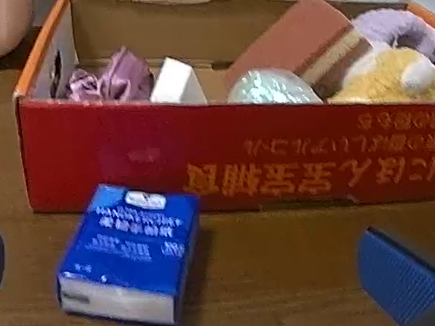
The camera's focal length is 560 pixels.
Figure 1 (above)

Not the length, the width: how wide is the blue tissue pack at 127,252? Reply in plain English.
Roughly 5.6 centimetres.

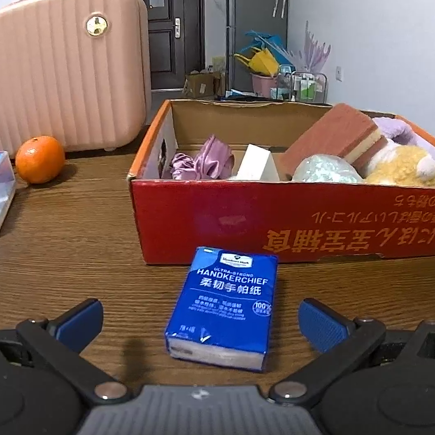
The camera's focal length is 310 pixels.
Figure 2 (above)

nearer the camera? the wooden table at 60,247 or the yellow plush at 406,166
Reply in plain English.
The yellow plush is nearer.

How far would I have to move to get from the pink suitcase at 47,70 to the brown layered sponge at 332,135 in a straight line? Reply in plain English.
Estimated: 34.1 centimetres.

